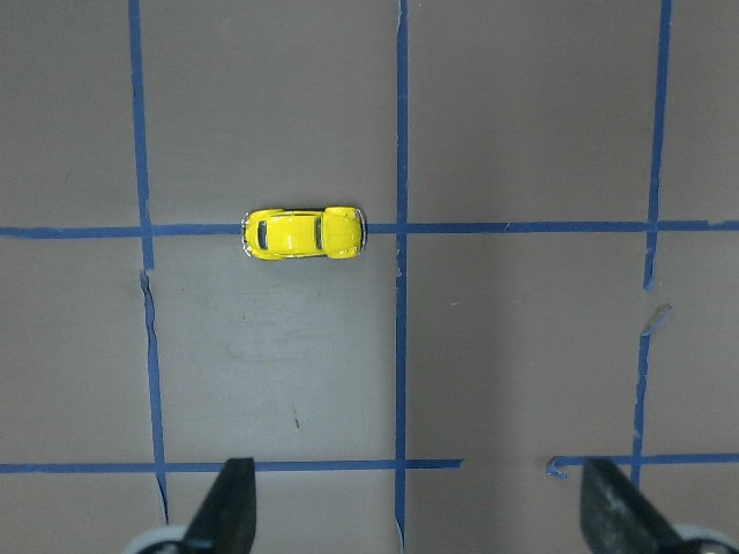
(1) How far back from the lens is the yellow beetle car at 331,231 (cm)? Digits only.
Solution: 47.8
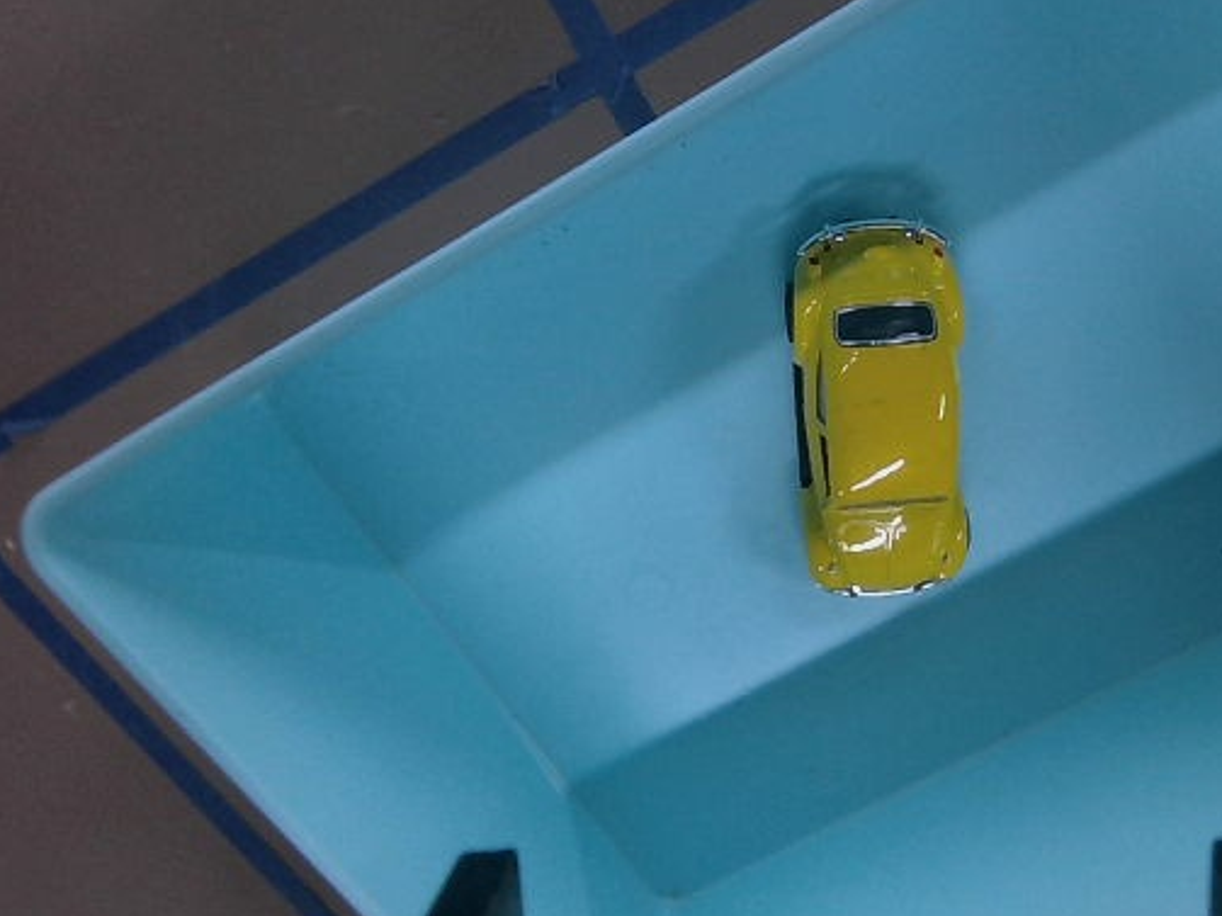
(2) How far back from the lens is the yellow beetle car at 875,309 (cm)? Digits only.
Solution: 28.8
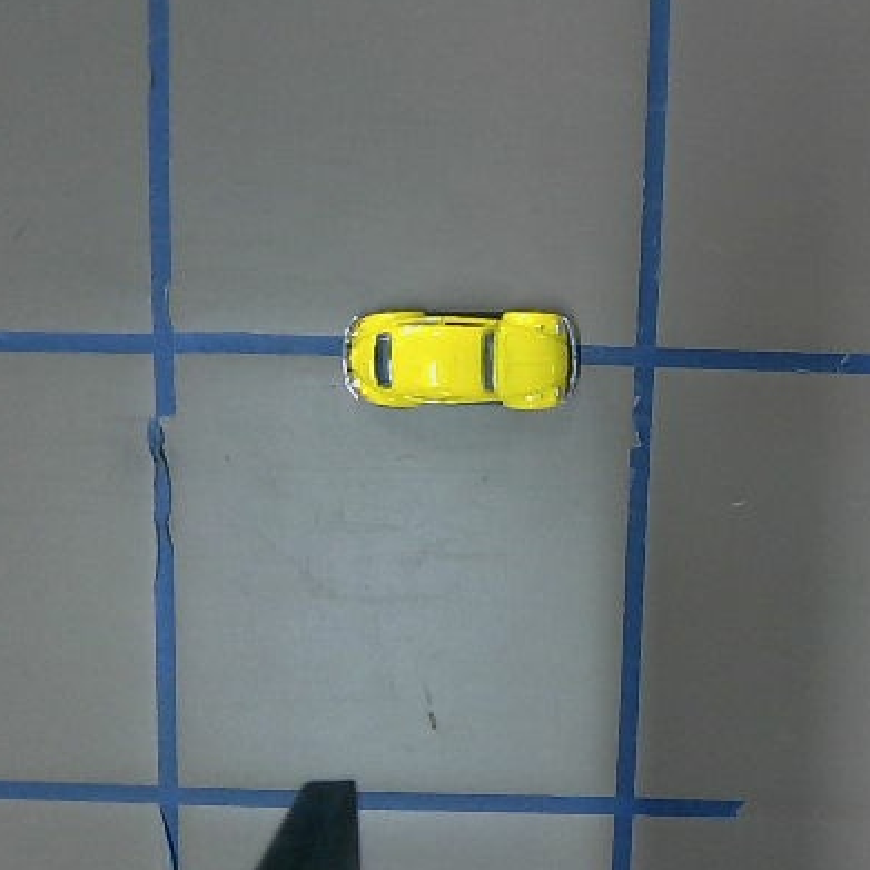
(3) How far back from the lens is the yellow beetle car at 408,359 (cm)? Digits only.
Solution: 48.1
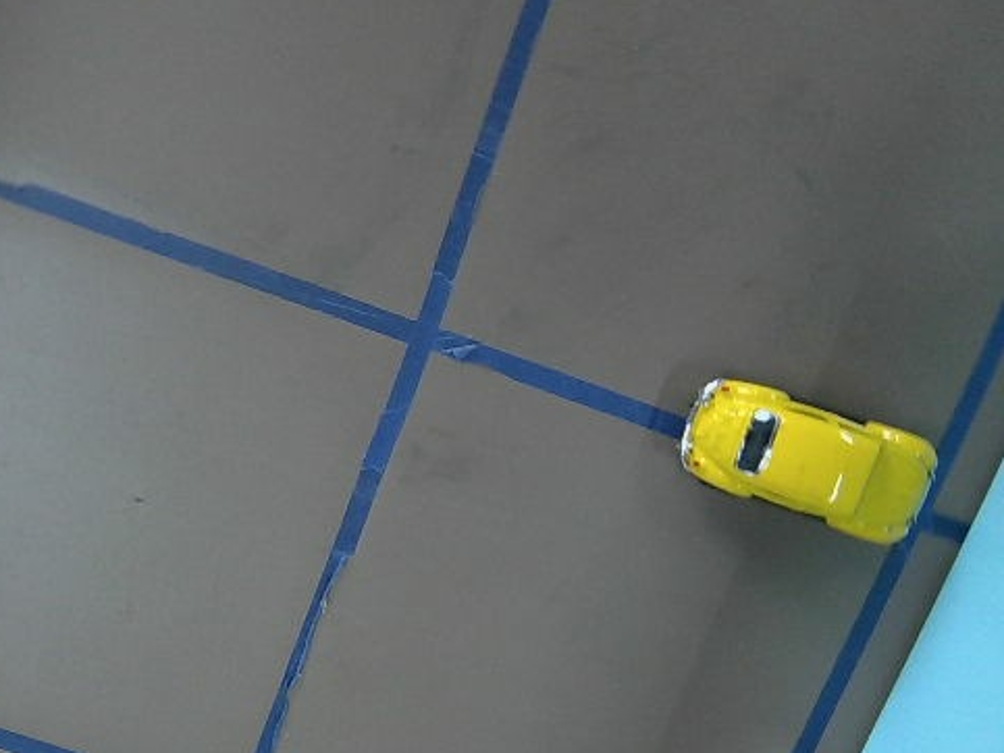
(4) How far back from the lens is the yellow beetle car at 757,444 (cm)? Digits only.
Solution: 39.2
